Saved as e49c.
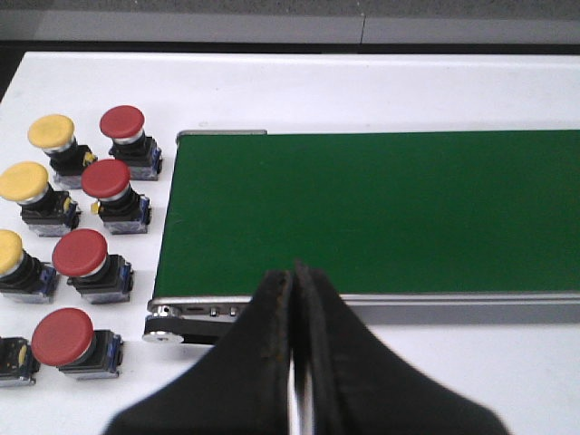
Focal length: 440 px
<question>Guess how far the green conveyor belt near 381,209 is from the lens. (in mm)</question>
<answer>345 millimeters</answer>
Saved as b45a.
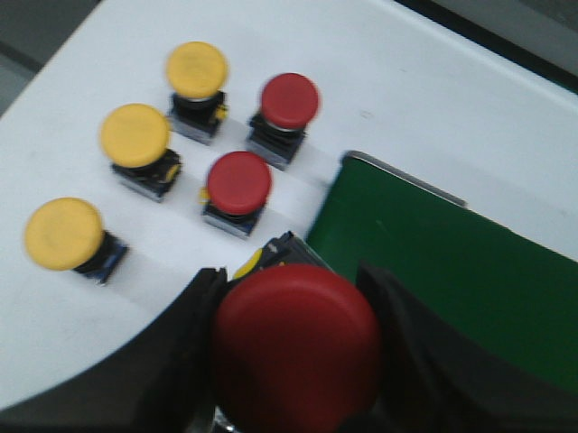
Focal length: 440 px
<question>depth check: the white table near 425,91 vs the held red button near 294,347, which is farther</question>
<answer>The white table</answer>
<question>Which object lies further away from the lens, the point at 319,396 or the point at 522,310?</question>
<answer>The point at 522,310</answer>
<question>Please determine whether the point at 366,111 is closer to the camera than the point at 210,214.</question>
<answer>No</answer>
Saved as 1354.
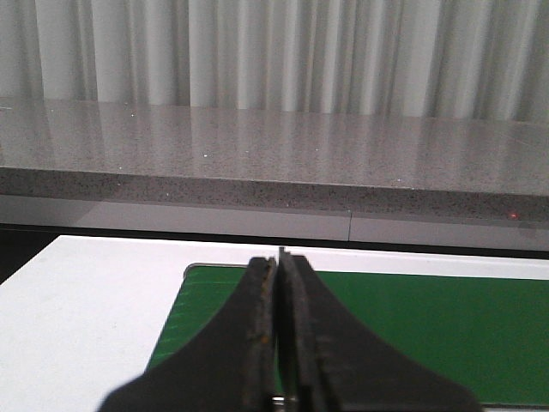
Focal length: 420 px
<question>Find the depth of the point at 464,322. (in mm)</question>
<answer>335 millimeters</answer>
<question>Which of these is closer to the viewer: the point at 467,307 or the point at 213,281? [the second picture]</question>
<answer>The point at 213,281</answer>
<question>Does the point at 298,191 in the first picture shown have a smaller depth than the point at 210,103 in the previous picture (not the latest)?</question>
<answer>No</answer>
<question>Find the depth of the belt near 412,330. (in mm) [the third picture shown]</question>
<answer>324 millimeters</answer>
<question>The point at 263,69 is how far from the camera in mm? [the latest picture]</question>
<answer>1141 millimeters</answer>
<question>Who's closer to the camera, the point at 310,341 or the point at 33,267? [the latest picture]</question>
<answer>The point at 310,341</answer>
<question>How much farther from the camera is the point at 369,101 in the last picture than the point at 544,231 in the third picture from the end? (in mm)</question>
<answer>818 millimeters</answer>
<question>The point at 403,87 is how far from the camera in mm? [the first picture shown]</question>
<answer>514 millimeters</answer>
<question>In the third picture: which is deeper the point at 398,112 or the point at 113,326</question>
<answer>The point at 398,112</answer>
